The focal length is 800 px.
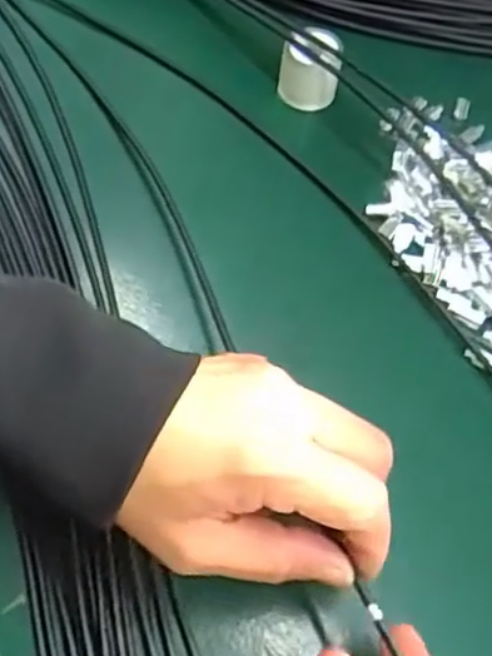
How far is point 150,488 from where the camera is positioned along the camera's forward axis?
0.889 ft

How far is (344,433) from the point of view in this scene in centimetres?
28.5

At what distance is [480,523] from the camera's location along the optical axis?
1.704 ft

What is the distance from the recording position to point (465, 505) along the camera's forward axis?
0.518 m

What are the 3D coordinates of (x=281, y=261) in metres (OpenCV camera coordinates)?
(0.019, -0.037, 0.441)

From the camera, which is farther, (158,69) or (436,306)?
(158,69)

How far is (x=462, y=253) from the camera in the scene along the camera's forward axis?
1.361 ft

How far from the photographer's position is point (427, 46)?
496 millimetres

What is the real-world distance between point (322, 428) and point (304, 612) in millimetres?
126

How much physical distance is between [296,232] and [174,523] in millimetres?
209

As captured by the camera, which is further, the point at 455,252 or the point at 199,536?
the point at 455,252

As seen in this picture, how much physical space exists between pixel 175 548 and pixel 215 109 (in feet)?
0.884

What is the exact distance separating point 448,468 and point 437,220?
16.8 centimetres

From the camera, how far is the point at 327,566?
11.49 inches

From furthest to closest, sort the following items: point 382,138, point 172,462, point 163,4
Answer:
point 163,4
point 382,138
point 172,462

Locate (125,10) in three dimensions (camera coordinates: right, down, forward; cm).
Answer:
(-8.0, -21.1, 50.9)

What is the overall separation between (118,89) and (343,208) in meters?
0.153

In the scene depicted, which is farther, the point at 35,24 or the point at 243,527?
the point at 35,24

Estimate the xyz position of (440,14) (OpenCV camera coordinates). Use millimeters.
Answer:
(121, -195, 487)

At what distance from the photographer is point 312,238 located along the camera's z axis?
1.427ft

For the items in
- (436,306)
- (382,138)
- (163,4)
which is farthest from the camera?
(163,4)

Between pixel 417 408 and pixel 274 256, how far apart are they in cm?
13.2

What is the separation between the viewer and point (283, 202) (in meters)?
0.443
